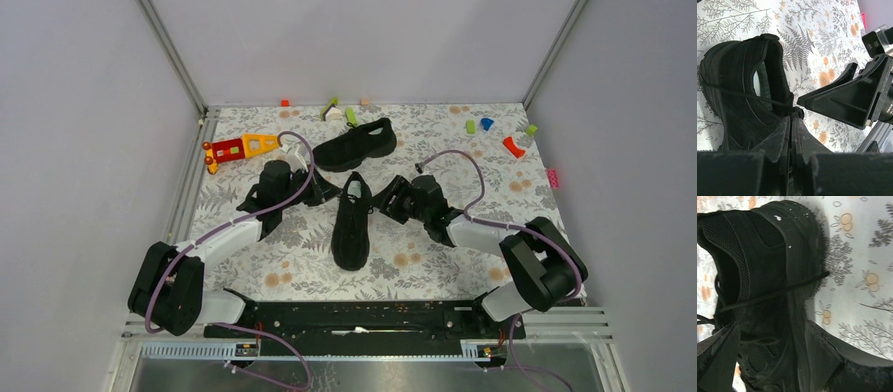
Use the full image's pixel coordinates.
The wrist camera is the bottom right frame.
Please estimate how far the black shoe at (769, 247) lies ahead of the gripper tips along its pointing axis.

Around 0.054 m.

